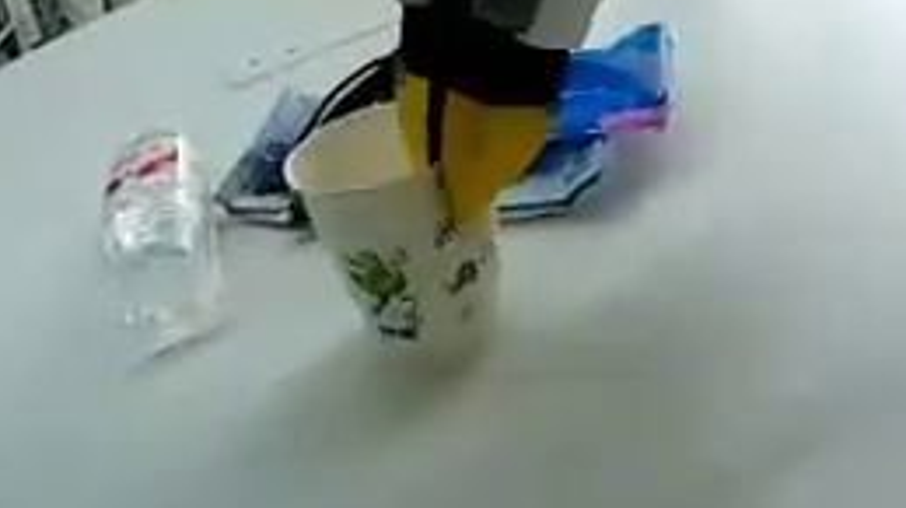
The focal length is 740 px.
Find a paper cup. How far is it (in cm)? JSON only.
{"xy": [414, 268], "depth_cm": 24.4}
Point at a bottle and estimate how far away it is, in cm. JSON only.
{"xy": [159, 215], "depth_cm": 31.2}
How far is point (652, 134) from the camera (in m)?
0.377
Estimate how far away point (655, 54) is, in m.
0.344
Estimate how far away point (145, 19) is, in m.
0.866
